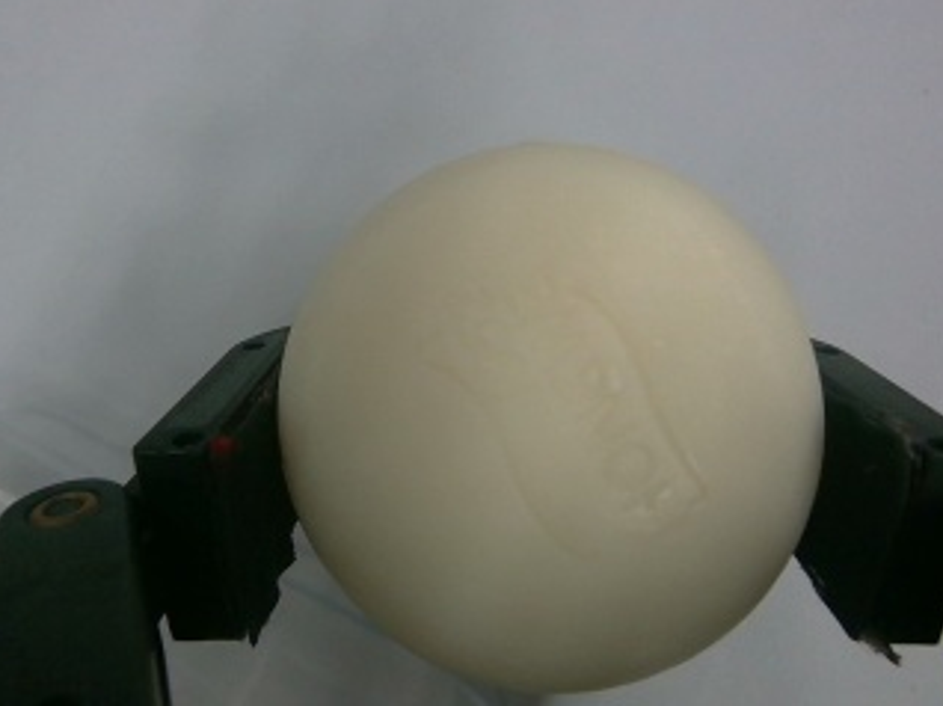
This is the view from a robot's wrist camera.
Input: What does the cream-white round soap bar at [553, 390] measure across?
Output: approximately 62 mm
